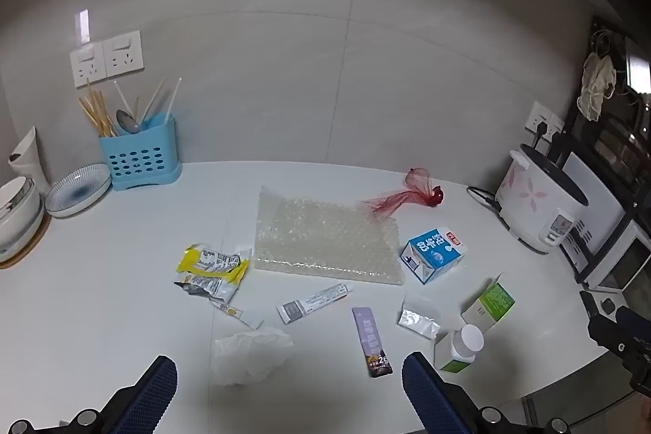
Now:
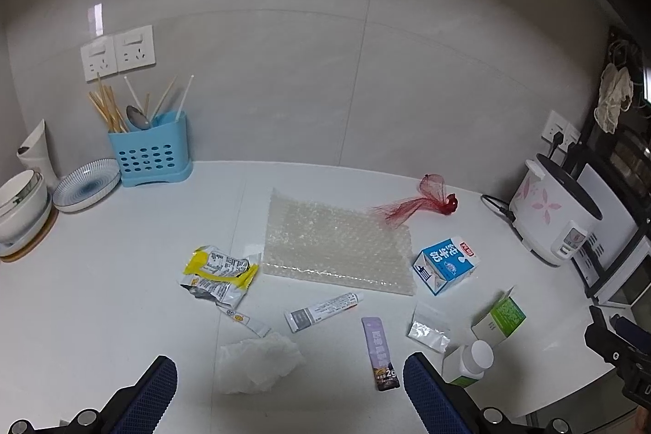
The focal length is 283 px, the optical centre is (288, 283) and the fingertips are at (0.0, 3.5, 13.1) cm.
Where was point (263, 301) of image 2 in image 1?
[255, 294]
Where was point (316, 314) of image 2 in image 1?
[307, 306]
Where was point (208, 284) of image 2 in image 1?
[200, 280]
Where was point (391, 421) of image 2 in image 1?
[385, 406]
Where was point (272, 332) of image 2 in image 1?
[264, 324]
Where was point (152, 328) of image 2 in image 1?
[147, 326]
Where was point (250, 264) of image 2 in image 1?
[241, 259]
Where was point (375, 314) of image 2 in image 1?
[366, 304]
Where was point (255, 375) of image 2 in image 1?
[250, 366]
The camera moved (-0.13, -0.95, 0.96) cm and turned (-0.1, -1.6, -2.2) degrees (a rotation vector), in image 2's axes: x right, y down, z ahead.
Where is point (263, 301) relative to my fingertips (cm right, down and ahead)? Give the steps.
Same point in image 1: (255, 294)
Lens distortion: small
Corrected for the turn = (255, 294) rotated by (0.1, 1.6, 2.2) degrees = (263, 292)
Disparity in y = 292 - 301 = -9 px, too small to triangulate
Depth ≈ 36.5 cm
Right of the camera = (x - centre x) · depth / focal length = (263 - 288) · 36.5 / 283 = -3.2 cm
Down from the camera = (y - centre y) · depth / focal length = (301 - 283) · 36.5 / 283 = 2.3 cm
Offset = (right, down, depth) - fingertips = (-3.2, 2.3, 36.5) - (0.0, 3.5, 13.1) = (-3.2, -1.2, 23.4) cm
Is that point where the fingertips would close? no
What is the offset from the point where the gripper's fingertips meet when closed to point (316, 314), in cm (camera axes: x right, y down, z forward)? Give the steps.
Same point in image 1: (307, 306)
Lens distortion: small
Corrected for the turn = (307, 306) rotated by (0.1, 1.6, 2.2) degrees = (314, 306)
Disparity in y = 306 - 314 = -8 px, too small to triangulate
Depth ≈ 35.4 cm
Right of the camera ≈ 3.4 cm
Down from the camera ≈ 4.0 cm
Offset = (right, down, depth) - fingertips = (3.4, 4.0, 35.4) - (0.0, 3.5, 13.1) = (3.4, 0.5, 22.3) cm
Is that point where the fingertips would close? no
